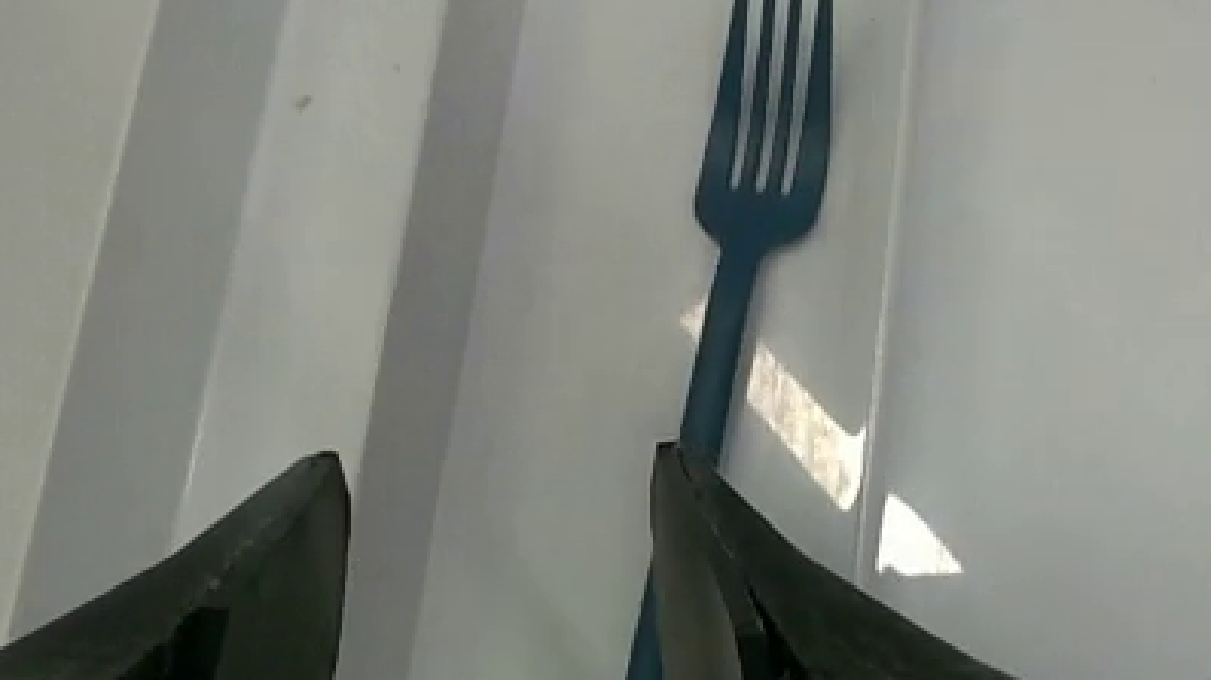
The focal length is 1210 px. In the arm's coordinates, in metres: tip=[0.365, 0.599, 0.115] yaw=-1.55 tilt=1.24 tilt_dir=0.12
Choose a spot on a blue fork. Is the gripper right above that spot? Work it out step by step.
Blue fork: at (761, 184)
Where the gripper would land: (628, 562)
Gap right in the image ~ 0.028 m
Gap up in the image ~ 0.066 m
Image right, in the arm's axes = (cos(yaw), sin(yaw)) = (cos(-1.55), sin(-1.55)) = (0.021, -1.000)
Image up, in the arm's axes = (-sin(yaw), cos(yaw)) = (1.000, 0.021)
Move = gap right * image right + gap up * image up = 0.028 * (0.021, -1.000) + 0.066 * (1.000, 0.021) = (0.067, -0.027) m
New position = tip + move = (0.365, 0.599) + (0.067, -0.027) = (0.432, 0.572) m
Distance to move = sqrt(0.067**2 + (-0.027)**2) = 0.072 m
Lined up (within 0.02 m)? 0.072 >= 0.02, so no
